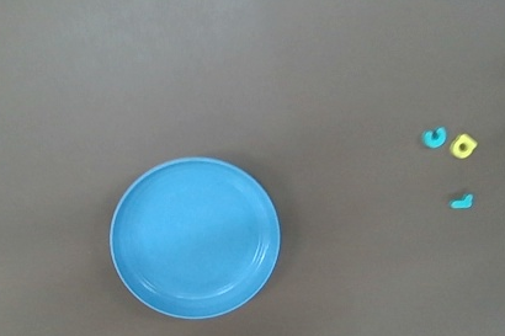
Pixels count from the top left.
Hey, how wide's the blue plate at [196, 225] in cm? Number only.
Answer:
19.7
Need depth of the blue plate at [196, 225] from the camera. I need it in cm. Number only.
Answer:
57.2
